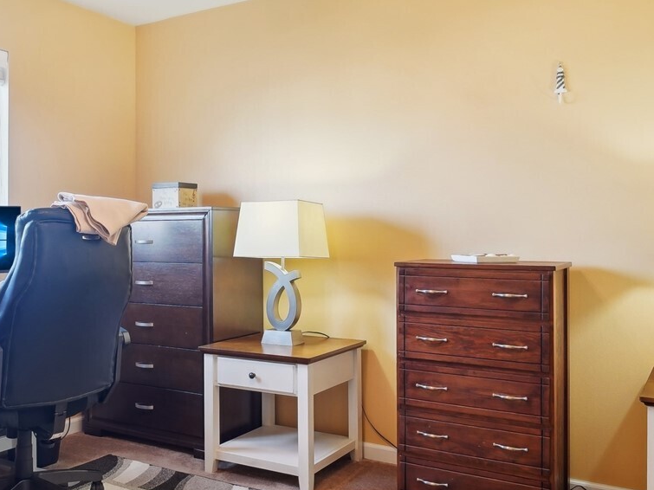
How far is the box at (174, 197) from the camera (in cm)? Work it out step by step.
Endpoints: (151, 195), (198, 195)
True span ≈ 25.9 cm
Apparent span = 198 − 151 = 47 px
Focal length ≈ 650 px
Distance from the camera = focal length × true span / apparent span = 650 × 25.9 / 47 = 358.2 cm
